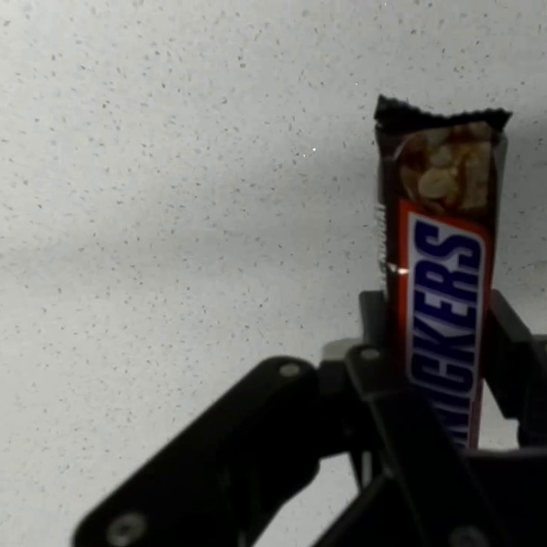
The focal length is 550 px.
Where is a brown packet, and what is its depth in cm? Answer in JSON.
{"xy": [441, 150], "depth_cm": 12.9}
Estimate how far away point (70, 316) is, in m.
0.392
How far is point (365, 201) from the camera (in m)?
0.362
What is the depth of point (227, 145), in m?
0.345
